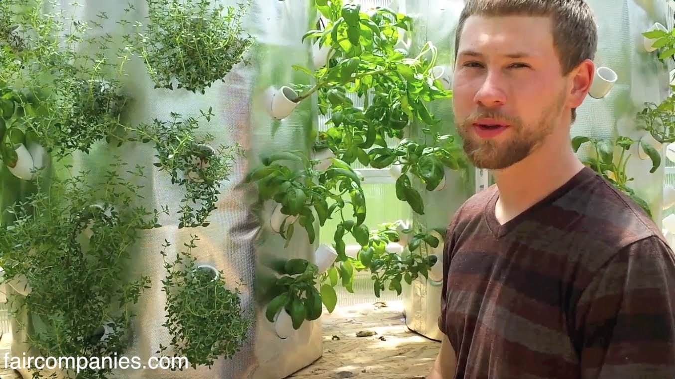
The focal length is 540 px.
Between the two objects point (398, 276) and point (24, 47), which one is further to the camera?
point (398, 276)

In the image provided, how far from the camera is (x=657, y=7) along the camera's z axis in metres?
1.35

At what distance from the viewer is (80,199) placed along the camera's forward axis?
1046 mm

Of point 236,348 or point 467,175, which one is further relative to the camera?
point 467,175

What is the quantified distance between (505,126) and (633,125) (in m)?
0.84

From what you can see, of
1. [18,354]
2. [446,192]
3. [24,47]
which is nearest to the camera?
[24,47]

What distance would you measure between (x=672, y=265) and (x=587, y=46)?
0.30 metres

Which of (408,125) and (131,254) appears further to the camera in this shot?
(408,125)

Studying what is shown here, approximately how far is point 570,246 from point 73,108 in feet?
2.93

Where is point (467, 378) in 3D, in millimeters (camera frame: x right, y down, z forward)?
(192, 279, 791)

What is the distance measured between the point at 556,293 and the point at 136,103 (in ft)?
2.80

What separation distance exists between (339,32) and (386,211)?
2.24 feet

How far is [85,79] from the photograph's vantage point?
1047mm

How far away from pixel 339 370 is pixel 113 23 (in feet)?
3.08

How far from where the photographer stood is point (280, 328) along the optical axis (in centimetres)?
119

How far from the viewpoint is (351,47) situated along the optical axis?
1.33m

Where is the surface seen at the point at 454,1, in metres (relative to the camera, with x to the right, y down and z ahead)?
(0.31, -0.49, 1.41)

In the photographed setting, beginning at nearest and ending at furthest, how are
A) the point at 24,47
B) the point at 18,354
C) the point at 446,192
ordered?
the point at 24,47 → the point at 18,354 → the point at 446,192

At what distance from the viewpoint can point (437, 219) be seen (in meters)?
1.50

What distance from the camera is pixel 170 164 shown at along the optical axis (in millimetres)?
1021

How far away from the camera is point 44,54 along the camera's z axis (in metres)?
1.02

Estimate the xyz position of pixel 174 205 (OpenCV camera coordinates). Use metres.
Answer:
(-0.34, 0.03, 1.11)

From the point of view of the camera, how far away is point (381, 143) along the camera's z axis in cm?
138
